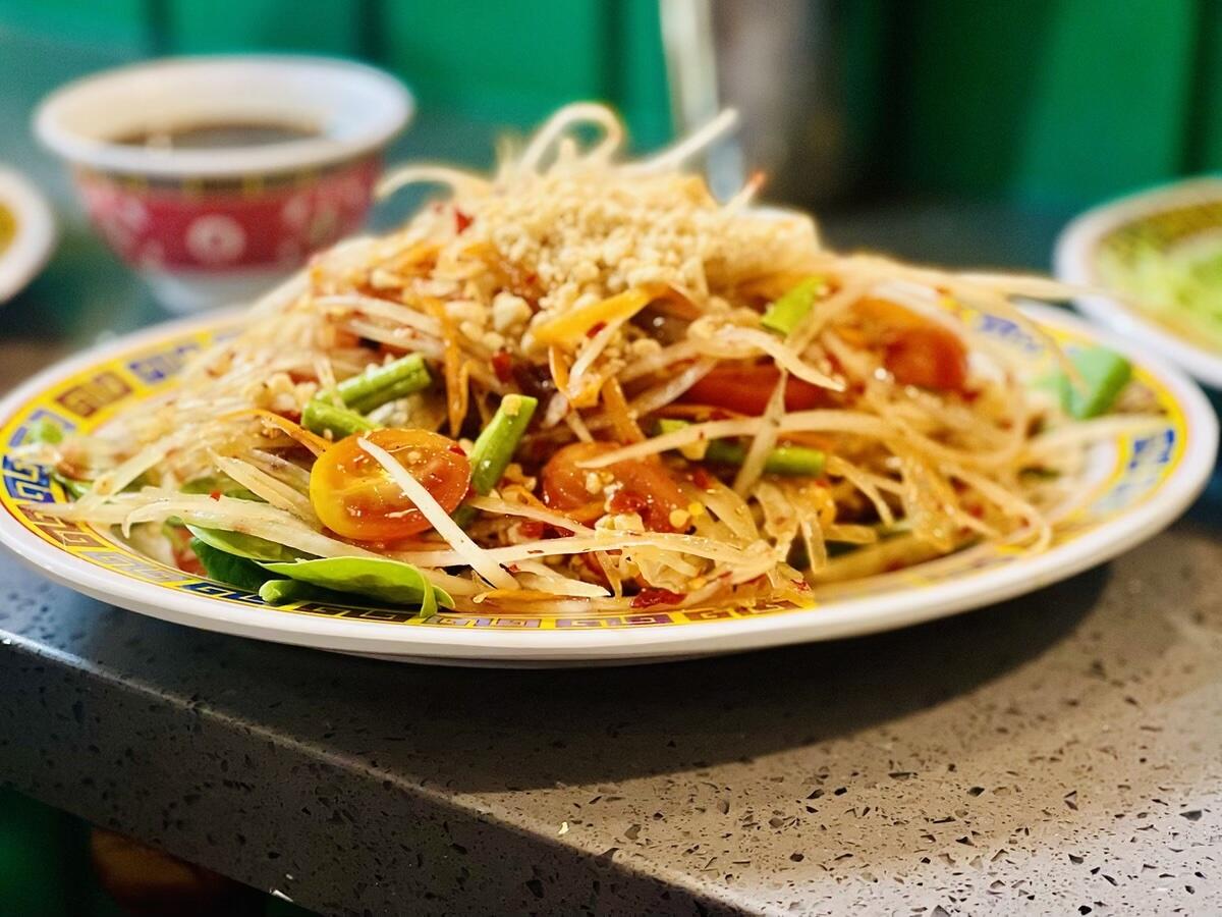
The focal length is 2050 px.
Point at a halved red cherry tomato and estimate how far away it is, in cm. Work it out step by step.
Pixel: (377, 491)
Endpoints: (311, 501), (469, 463)
Size in pixels = sqrt((469 - 311)**2 + (501 - 463)**2) = 163 px
Physical size ~ 3.4 cm
Depth = focal length * physical size / size in pixels = 2050 * 3.4 / 163 = 42.8 cm
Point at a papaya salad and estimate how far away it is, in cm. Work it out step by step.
Pixel: (592, 403)
Endpoints: (36, 446), (1139, 386)
Size in pixels = sqrt((1139 - 36)**2 + (446 - 386)**2) = 1105 px
Physical size ~ 24.6 cm
Depth = focal length * physical size / size in pixels = 2050 * 24.6 / 1105 = 45.6 cm
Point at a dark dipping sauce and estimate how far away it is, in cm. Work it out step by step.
Pixel: (219, 136)
Endpoints: (111, 141), (319, 130)
Size in pixels = sqrt((319 - 111)**2 + (141 - 130)**2) = 208 px
Physical size ~ 7.1 cm
Depth = focal length * physical size / size in pixels = 2050 * 7.1 / 208 = 70.0 cm
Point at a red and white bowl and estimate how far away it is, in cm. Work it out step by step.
Pixel: (225, 187)
Endpoints: (78, 179), (401, 128)
Size in pixels = sqrt((401 - 78)**2 + (179 - 128)**2) = 327 px
Physical size ~ 10.1 cm
Depth = focal length * physical size / size in pixels = 2050 * 10.1 / 327 = 63.3 cm
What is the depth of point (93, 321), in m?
0.648
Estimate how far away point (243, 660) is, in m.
0.441
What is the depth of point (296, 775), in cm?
41.8
